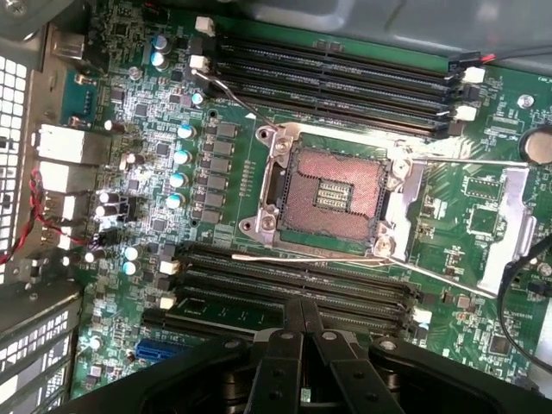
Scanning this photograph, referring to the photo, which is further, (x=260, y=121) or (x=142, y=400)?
(x=260, y=121)

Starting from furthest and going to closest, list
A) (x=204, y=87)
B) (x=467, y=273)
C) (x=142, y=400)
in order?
(x=467, y=273), (x=204, y=87), (x=142, y=400)

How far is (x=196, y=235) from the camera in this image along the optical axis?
20.8cm

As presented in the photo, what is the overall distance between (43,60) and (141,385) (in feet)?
0.572

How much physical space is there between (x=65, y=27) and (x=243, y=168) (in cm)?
12.1

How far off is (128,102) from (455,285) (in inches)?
8.83

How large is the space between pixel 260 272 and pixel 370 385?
133mm

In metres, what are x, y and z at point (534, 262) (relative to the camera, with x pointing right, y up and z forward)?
(0.149, -0.030, 0.193)

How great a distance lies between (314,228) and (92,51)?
0.160 meters

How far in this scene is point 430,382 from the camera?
0.288 ft

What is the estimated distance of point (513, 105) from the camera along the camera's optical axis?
0.194 m

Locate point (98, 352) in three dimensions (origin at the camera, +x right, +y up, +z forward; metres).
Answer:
(-0.114, -0.091, 0.217)

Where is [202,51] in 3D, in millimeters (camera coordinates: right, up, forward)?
(-40, 87, 185)

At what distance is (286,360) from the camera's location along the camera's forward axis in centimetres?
9.0

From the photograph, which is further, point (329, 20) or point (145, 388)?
point (329, 20)

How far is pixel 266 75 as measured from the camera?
196 mm

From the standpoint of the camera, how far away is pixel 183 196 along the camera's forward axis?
0.206 m

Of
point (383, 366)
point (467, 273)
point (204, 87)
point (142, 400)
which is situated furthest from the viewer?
point (467, 273)

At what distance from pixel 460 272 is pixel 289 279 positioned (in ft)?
0.339

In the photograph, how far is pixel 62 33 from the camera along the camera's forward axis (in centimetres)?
17.7

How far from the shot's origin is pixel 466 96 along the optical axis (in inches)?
7.04

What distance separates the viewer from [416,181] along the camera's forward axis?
0.188 metres
